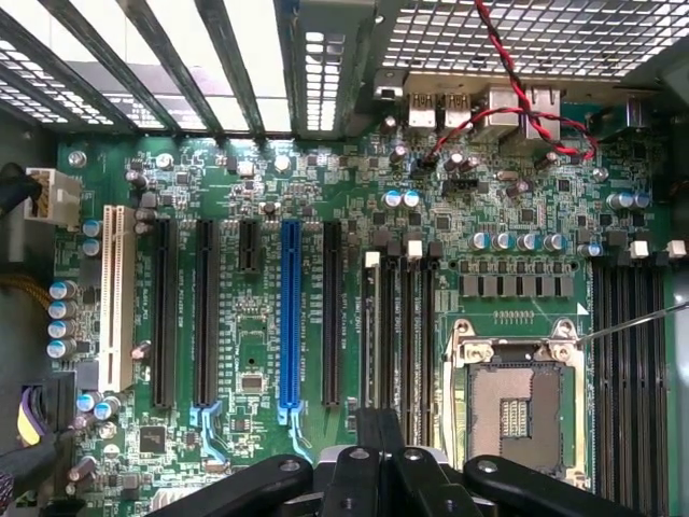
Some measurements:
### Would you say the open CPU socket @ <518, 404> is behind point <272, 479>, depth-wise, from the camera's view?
Yes

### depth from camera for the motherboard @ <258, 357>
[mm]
Somewhere near 213 millimetres.

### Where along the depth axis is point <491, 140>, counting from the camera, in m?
It's about 0.219 metres away.

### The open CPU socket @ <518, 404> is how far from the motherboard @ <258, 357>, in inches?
5.4 inches or so.

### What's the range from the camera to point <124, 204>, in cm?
Looks like 20.9 centimetres.

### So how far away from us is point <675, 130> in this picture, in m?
Maybe 0.230 metres.

